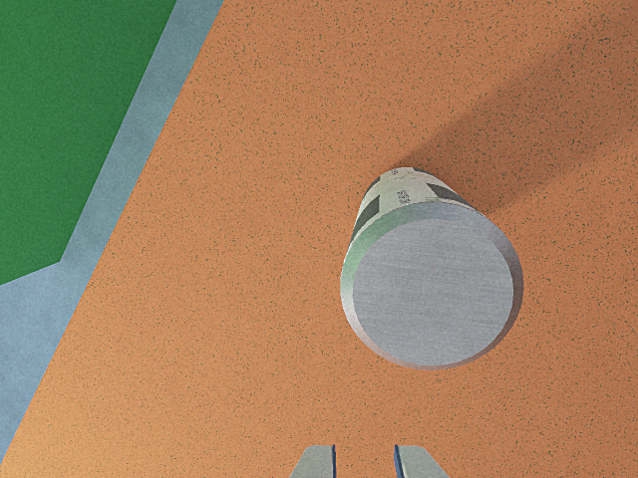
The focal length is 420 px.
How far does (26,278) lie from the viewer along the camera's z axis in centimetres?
102.0

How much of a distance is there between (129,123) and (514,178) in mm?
855

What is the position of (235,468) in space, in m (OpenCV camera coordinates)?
(-0.062, 0.172, 0.314)

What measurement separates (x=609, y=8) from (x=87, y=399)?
415 mm

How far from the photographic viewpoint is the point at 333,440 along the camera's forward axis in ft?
0.970

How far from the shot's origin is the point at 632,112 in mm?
219

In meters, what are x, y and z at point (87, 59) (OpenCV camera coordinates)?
(-0.382, -0.297, 0.690)

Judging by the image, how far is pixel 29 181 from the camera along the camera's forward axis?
2.422 feet

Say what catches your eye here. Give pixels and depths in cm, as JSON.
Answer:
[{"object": "can", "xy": [428, 274], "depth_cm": 11.9}]

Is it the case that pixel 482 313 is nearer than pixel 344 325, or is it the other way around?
pixel 482 313

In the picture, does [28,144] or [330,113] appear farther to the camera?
[28,144]

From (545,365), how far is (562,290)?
0.165 ft

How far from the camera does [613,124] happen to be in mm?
222

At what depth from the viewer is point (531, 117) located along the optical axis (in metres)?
0.227

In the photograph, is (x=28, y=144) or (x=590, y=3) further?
(x=28, y=144)

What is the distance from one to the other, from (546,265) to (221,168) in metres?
0.203

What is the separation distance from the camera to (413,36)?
0.740ft

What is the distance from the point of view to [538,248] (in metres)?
0.243
